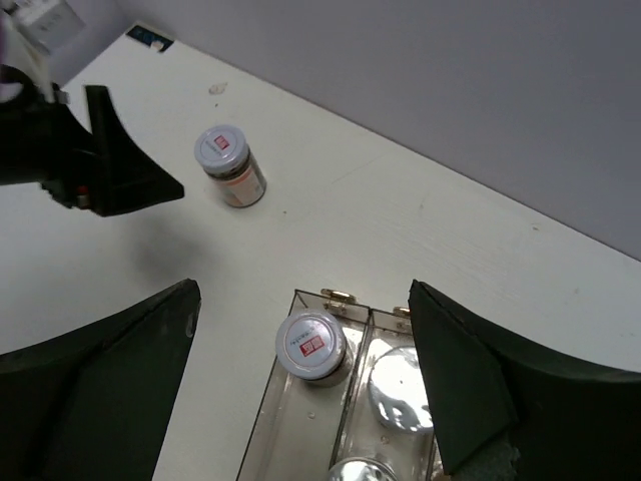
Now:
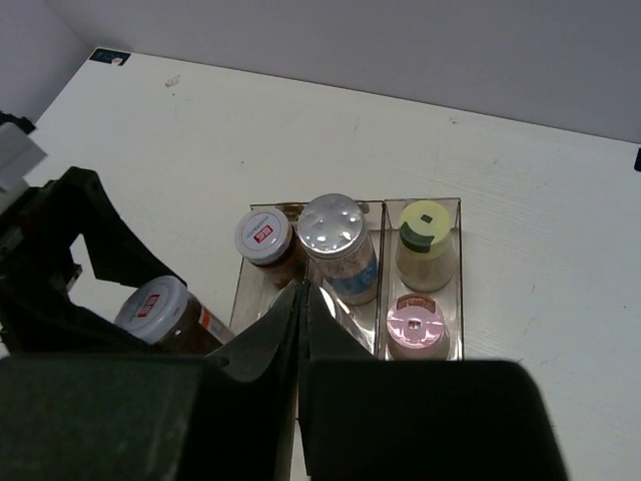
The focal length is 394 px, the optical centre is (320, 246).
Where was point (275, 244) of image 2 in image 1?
[325, 363]
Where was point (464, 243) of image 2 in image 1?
hidden
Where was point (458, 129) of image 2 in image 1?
[538, 238]
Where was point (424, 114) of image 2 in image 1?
[501, 209]
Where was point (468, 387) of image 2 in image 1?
on the gripper
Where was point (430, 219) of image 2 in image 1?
hidden
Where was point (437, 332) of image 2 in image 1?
out of view
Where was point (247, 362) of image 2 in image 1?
on the gripper
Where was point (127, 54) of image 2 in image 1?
[170, 41]
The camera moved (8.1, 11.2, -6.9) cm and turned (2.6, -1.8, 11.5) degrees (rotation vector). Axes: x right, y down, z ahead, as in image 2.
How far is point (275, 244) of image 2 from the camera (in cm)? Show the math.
Match in image 1: (325, 363)
Lens distortion: small
Corrected for the turn = (325, 363) rotated by (-2.6, 1.8, -11.5) degrees = (363, 378)
Disparity in y = 378 − 244 = 134 px
Pixels from centre = 378 − 246 = 132 px
Depth = (focal length × move down − pixels from centre × move ahead) / disparity = (394 × 11.2 − 132 × (-6.9)) / 134 = (4412.8 − (-910.8)) / 134 = 5323.6 / 134 = 39.7 cm
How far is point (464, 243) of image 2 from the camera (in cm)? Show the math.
Match in image 1: hidden, so can't triangulate
Depth ≈ 44.8 cm
